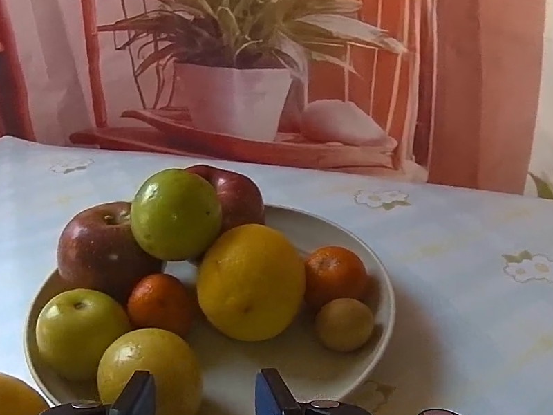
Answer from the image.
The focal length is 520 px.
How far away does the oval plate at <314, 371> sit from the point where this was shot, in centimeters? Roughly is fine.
around 25 centimeters
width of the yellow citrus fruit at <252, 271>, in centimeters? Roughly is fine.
around 5 centimeters
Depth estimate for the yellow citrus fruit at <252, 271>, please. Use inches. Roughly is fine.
around 10 inches
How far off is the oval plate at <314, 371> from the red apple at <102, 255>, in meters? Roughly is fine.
around 0.13 meters
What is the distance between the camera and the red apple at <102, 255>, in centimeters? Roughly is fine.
around 27 centimeters
